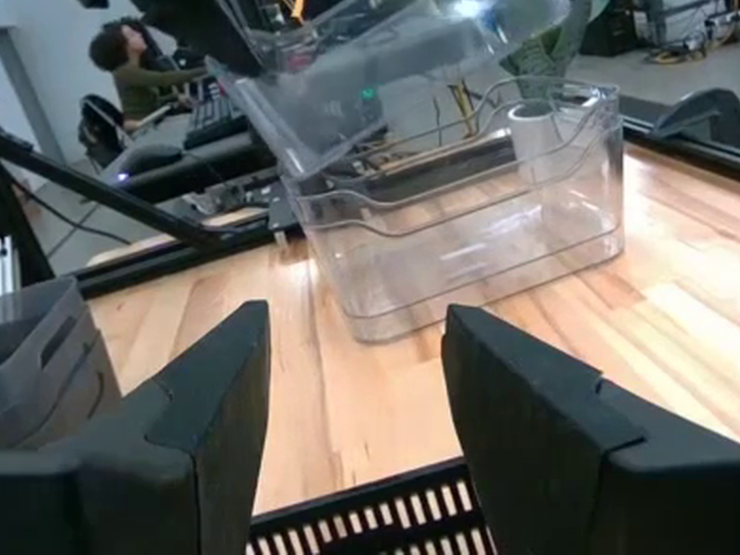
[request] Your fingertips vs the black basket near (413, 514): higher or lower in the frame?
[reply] In the frame, the fingertips appear higher than the black basket near (413, 514).
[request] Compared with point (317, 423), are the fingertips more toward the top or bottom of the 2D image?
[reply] The fingertips are nearer the top of the 2D image than point (317, 423).
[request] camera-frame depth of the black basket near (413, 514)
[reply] Close to 26.1 centimetres.
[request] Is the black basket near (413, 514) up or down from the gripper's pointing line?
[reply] Go down.
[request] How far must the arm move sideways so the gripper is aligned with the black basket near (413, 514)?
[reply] It's 3.5 centimetres to the right.
